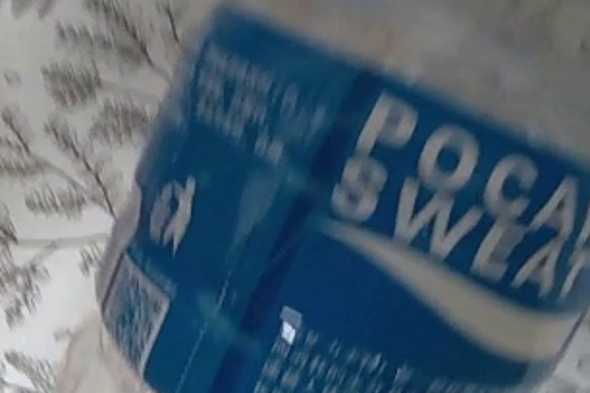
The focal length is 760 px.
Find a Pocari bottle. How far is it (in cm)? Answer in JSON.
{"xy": [371, 230], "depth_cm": 7.8}
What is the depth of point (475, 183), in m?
0.077
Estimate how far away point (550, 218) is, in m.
0.079
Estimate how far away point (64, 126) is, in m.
0.169
